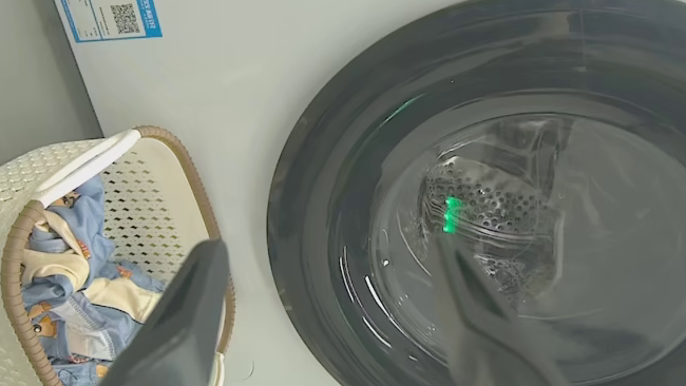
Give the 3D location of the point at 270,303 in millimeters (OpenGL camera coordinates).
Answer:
(-85, -127, -596)

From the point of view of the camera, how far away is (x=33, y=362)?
0.350 meters

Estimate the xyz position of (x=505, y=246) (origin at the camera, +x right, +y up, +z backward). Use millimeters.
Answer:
(165, -55, -544)

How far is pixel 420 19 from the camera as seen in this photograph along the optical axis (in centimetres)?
39.2

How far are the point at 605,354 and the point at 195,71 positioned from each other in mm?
485

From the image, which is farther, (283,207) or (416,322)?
(416,322)

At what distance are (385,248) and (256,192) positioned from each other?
144 mm

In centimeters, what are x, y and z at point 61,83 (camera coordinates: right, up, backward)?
(-29.3, 11.4, -51.9)

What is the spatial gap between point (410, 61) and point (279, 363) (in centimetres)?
41.8

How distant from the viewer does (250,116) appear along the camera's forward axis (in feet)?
1.579

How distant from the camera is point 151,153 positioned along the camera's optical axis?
0.488 metres

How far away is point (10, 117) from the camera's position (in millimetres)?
461

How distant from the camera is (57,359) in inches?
17.89

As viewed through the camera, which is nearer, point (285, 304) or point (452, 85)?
point (452, 85)

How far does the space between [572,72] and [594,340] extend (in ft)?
0.941

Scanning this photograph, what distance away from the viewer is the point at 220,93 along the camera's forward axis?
1.565ft

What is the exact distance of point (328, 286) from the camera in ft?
1.724

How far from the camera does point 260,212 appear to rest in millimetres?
533

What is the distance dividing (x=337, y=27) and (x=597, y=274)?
0.348m

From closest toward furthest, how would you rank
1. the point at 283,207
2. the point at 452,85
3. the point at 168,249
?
1. the point at 452,85
2. the point at 283,207
3. the point at 168,249

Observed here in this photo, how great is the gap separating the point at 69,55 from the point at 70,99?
0.046m

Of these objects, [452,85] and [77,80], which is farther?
[77,80]

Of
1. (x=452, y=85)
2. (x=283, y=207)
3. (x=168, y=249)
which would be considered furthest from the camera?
(x=168, y=249)
